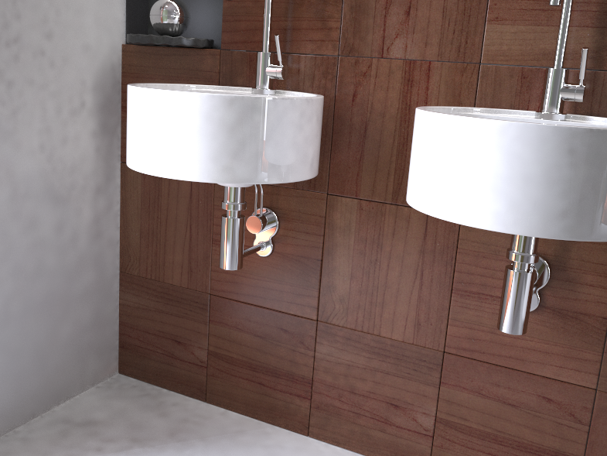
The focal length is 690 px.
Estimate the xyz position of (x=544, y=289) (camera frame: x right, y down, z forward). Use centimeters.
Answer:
(50, 13, 144)

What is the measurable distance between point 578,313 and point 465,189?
0.52 meters

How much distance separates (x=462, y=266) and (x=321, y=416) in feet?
1.79

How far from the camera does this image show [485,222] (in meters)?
1.06

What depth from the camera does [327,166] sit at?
1609mm

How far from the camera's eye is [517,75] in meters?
1.39

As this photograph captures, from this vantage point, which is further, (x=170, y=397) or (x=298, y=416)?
(x=170, y=397)

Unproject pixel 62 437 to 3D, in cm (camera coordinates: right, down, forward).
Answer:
(-60, 52, 168)

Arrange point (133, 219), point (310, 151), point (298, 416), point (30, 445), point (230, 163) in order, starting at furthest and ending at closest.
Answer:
point (133, 219)
point (298, 416)
point (30, 445)
point (310, 151)
point (230, 163)

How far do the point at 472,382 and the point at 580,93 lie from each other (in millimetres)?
662

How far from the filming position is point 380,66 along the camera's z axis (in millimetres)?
1511

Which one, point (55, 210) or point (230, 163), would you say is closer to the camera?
point (230, 163)

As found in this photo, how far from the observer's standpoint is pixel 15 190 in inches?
61.8

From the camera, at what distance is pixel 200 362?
188 cm

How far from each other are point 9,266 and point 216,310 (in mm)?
531

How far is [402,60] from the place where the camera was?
1.49 m

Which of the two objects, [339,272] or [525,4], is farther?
[339,272]

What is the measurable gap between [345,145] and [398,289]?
1.16 ft

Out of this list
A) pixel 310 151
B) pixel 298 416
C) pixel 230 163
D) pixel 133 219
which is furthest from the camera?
pixel 133 219

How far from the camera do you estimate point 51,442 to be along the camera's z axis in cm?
165

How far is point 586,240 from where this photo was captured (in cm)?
103

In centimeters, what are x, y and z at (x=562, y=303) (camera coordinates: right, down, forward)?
(53, 15, 143)

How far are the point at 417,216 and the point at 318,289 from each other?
0.31 m
